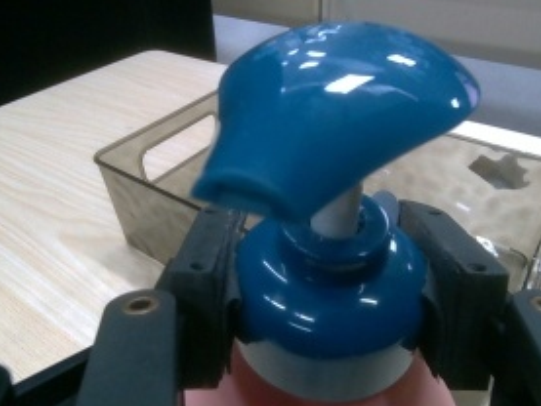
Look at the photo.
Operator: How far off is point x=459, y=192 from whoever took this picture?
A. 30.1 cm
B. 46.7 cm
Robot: A
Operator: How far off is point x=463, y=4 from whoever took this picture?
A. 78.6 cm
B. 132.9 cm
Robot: B
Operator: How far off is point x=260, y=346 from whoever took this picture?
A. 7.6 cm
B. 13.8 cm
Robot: A
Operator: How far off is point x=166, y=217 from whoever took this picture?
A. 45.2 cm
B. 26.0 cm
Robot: B
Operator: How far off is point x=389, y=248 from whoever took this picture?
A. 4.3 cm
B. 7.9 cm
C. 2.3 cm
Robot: B
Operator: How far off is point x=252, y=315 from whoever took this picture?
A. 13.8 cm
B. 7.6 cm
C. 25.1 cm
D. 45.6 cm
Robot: B
